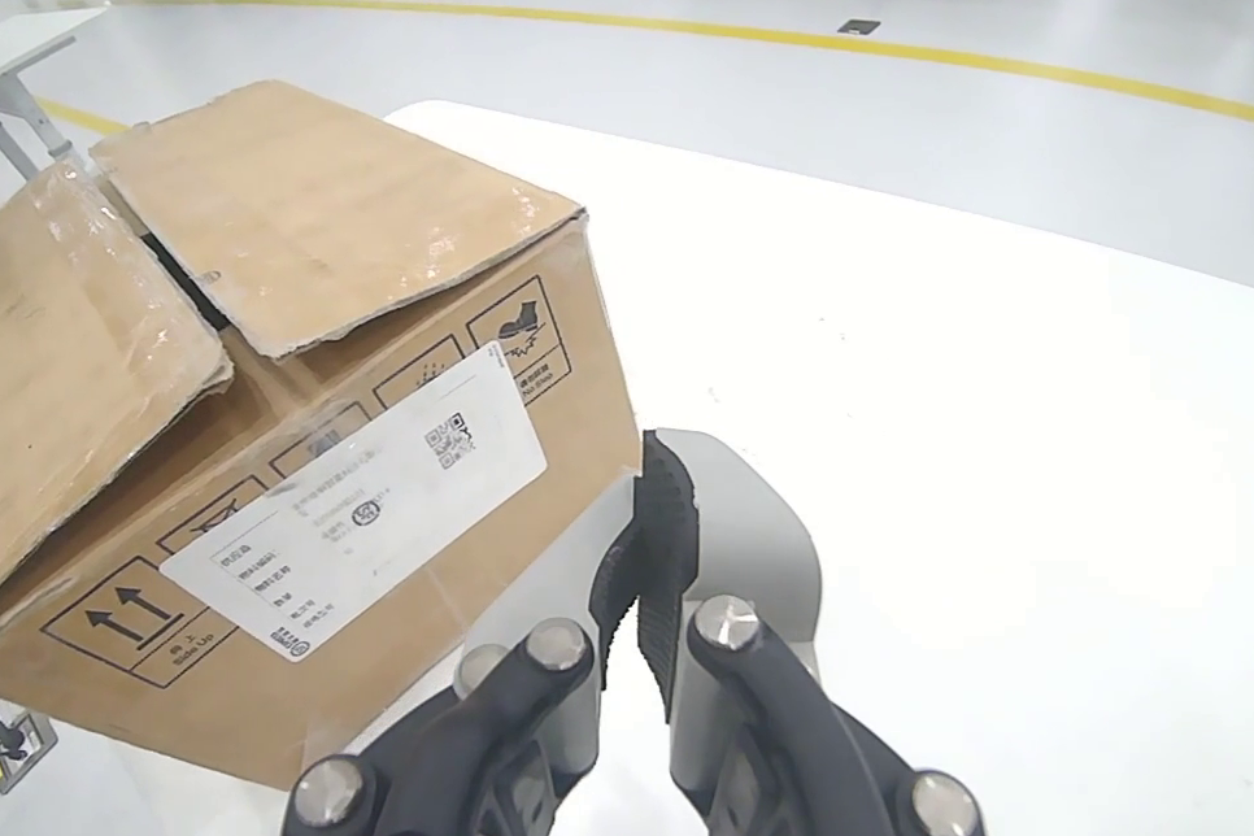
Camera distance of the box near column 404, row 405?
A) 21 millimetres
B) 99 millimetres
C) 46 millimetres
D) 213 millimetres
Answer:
D) 213 millimetres
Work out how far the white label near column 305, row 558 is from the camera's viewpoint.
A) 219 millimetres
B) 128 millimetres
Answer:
A) 219 millimetres
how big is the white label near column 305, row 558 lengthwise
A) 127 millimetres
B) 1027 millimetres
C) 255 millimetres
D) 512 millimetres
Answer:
A) 127 millimetres
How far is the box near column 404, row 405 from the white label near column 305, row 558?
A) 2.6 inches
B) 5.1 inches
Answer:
A) 2.6 inches
